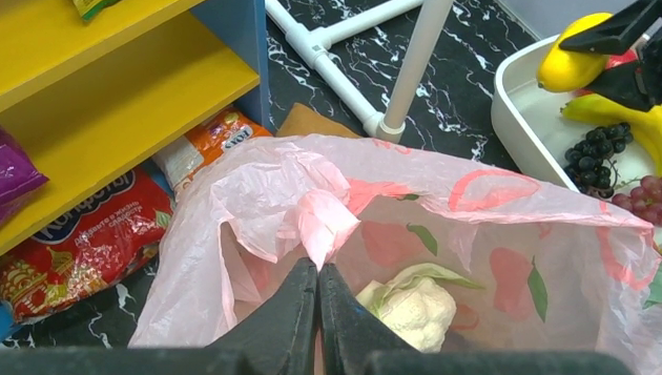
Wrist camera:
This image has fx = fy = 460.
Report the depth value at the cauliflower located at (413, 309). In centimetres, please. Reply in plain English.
The cauliflower located at (413, 309) lies at roughly 38.7 centimetres from the camera.
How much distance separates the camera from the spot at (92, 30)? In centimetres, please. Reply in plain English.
Seen from the camera, the spot at (92, 30) lies at a depth of 31.6 centimetres.
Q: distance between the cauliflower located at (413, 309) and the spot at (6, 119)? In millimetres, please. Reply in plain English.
A straight line from the cauliflower located at (413, 309) to the spot at (6, 119) would be 406 millimetres long.
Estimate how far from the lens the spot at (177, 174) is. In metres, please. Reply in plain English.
From where the picture was taken, the spot at (177, 174) is about 0.526 metres away.
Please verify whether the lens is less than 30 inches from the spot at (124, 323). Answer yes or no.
Yes
